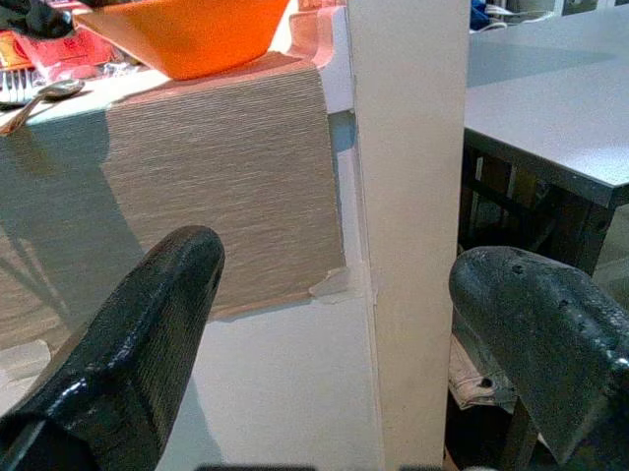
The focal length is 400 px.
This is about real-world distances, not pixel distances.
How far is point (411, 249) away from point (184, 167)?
229 millimetres

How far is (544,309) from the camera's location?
71 mm

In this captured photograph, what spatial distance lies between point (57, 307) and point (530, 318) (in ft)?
1.218

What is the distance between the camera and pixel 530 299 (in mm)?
75

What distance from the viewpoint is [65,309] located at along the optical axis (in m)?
0.340

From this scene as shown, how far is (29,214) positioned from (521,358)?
330mm

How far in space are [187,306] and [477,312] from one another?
6.4 centimetres

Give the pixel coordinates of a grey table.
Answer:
(551, 107)

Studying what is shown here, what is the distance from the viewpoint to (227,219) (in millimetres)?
333

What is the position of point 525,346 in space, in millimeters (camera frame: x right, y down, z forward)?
(41, 22, 77)

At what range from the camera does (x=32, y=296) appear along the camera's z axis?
326 millimetres

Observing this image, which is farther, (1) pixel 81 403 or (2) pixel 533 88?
(2) pixel 533 88

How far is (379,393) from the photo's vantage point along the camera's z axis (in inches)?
19.85

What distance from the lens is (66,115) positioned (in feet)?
0.873

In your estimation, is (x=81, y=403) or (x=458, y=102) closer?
(x=81, y=403)

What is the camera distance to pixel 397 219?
1.237ft

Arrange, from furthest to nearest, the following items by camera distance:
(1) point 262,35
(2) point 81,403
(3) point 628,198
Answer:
(1) point 262,35 > (3) point 628,198 > (2) point 81,403

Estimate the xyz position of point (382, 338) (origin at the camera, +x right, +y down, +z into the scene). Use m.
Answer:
(0.077, 0.117, 0.452)
